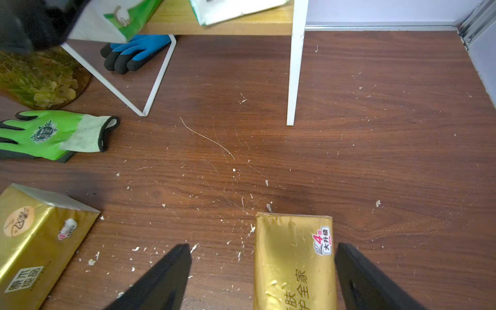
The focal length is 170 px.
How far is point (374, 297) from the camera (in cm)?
6.5
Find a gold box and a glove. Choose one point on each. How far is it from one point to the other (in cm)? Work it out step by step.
Gold box: at (295, 267), depth ≈ 16.8 cm
Glove: at (49, 134), depth ≈ 32.0 cm
Gap across the image ≈ 43.9 cm
Depth gap = 32.0 - 16.8 = 15.2 cm
Distance = sqrt(gap across the image^2 + depth gap^2) = sqrt(43.9^2 + 15.2^2) = 46.5 cm
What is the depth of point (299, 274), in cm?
16.5
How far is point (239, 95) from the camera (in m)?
0.363
